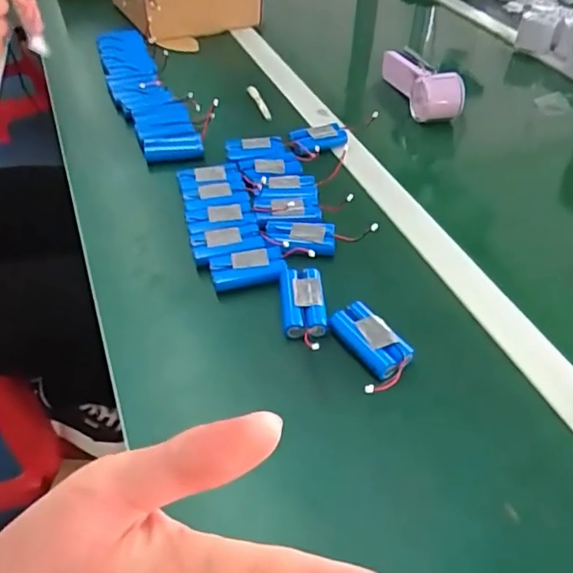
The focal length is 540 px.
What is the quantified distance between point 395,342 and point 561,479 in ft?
0.47

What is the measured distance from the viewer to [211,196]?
0.55 m

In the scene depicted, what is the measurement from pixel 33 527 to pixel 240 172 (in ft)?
1.53

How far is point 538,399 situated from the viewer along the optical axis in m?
0.39

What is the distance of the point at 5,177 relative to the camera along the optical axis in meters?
0.87

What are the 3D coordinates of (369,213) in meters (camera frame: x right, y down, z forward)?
(0.087, -0.076, 0.559)

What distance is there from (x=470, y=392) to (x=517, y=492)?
0.249 ft

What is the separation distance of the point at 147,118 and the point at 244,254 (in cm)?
28.7

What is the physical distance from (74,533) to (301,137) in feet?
1.77

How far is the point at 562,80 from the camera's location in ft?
2.67

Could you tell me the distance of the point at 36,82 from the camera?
207.7 cm

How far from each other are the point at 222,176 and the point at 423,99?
0.31 meters

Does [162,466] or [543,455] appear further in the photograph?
[543,455]

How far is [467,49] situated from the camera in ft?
3.90

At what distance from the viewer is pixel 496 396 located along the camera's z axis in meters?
0.40

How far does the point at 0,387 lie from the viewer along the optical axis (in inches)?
33.47

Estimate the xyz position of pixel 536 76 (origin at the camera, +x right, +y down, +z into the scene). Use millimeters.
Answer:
(412, -345, 880)

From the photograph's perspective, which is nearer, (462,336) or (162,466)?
(162,466)

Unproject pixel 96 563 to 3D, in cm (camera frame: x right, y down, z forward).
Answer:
(-5.6, 8.3, 16.2)

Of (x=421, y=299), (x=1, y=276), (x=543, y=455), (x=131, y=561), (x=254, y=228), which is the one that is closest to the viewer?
(x=131, y=561)

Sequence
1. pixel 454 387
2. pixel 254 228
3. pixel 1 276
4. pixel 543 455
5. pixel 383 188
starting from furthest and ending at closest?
pixel 1 276, pixel 383 188, pixel 254 228, pixel 454 387, pixel 543 455

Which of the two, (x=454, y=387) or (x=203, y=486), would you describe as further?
(x=454, y=387)

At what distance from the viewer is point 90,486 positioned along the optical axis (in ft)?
0.56
